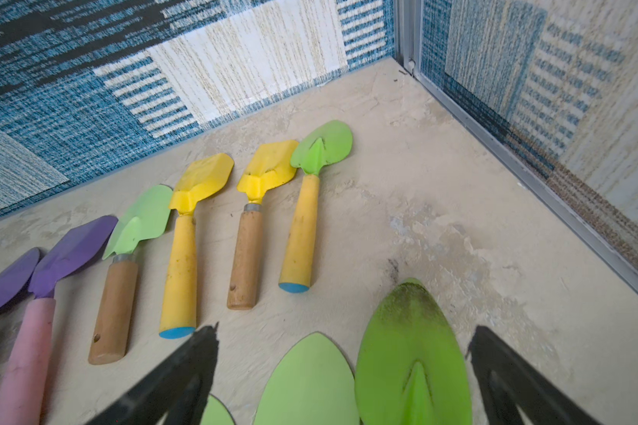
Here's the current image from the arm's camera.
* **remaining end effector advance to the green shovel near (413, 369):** 4 cm
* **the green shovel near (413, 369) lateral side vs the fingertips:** right
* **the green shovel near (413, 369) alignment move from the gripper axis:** right by 4 cm; down by 7 cm
